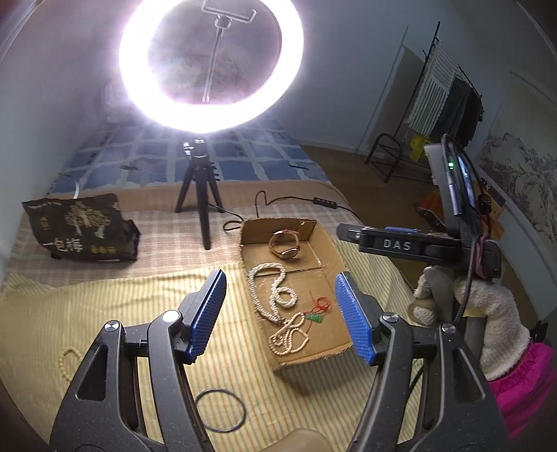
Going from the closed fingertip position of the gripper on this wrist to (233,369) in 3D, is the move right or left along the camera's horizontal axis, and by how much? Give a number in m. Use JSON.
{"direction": "left", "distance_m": 0.064}

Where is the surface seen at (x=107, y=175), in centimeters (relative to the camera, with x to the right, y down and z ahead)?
(-51.9, -13.5, 48.7)

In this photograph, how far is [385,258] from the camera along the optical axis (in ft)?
1.59

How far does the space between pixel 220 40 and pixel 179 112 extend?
121 millimetres

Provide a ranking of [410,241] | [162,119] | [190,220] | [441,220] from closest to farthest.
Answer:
[410,241], [162,119], [190,220], [441,220]

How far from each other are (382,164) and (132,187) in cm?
220.9

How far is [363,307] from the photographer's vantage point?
0.275 ft

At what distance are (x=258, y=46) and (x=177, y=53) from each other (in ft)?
0.37

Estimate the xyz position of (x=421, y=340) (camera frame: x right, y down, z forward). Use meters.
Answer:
(0.057, 0.049, 0.062)

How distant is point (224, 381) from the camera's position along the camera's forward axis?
0.23 meters

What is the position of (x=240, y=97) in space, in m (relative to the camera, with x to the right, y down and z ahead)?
(-0.058, -0.182, 0.281)

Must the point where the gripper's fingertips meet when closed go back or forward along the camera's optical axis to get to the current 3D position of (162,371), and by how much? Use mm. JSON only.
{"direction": "back", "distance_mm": 82}

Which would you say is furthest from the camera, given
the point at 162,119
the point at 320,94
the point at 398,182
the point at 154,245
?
the point at 398,182

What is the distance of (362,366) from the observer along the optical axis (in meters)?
0.28

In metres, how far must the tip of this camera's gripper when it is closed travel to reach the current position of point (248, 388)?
0.23

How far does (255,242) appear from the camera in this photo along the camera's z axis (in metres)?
0.43

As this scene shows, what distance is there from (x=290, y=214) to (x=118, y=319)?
1.458 feet

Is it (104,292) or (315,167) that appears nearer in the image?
(104,292)

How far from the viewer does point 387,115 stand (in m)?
1.87

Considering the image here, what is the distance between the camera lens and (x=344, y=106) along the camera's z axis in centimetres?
171.0

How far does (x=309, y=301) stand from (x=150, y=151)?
688mm

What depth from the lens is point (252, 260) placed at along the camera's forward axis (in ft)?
1.30

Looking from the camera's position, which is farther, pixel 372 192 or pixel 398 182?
pixel 398 182

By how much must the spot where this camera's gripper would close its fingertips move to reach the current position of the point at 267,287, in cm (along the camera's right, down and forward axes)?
(-1.9, 8.5, 23.3)

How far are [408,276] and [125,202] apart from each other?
122.2cm

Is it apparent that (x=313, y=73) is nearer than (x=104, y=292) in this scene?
No

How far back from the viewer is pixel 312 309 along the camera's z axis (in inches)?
13.62
